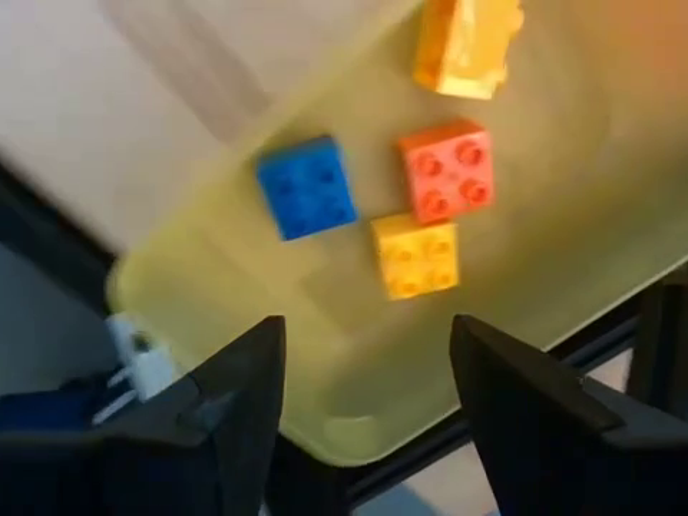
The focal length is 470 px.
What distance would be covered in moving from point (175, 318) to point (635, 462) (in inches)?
5.15

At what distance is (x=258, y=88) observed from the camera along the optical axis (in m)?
0.174

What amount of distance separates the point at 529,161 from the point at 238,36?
0.130m

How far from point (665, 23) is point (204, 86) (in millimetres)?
155

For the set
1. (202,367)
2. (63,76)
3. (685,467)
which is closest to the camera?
(685,467)

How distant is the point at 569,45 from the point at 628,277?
92 millimetres

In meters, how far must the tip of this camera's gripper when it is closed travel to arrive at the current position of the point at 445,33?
0.100

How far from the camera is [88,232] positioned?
193 mm

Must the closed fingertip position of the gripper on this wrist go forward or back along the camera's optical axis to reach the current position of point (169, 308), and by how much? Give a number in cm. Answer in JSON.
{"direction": "forward", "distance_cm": 4.0}

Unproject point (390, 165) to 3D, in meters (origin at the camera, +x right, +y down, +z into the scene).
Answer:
(0.019, -0.039, 0.196)

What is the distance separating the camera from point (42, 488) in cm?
3.6

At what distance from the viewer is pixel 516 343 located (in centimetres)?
8.7

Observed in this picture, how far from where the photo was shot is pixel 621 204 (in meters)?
0.197

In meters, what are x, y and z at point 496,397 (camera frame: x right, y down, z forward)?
(0.029, 0.027, 0.090)

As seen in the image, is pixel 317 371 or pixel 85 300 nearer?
pixel 85 300

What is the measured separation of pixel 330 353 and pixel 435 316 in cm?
5.7

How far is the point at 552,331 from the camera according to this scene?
0.185 m

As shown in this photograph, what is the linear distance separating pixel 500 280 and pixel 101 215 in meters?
0.181

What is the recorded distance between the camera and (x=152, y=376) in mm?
202

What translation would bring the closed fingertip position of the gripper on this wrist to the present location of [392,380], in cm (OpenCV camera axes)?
(1.5, 3.9, 10.9)

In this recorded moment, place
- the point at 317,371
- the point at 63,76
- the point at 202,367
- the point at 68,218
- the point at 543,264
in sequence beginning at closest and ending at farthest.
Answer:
the point at 202,367 → the point at 63,76 → the point at 68,218 → the point at 543,264 → the point at 317,371

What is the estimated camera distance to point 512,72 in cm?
18.5

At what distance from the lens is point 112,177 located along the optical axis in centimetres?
18.2

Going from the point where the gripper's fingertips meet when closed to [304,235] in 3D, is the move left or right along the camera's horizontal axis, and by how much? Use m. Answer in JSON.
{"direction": "left", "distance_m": 0.023}

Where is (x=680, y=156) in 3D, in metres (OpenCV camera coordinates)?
(0.128, -0.039, 0.180)

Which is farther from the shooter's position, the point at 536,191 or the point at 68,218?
the point at 536,191
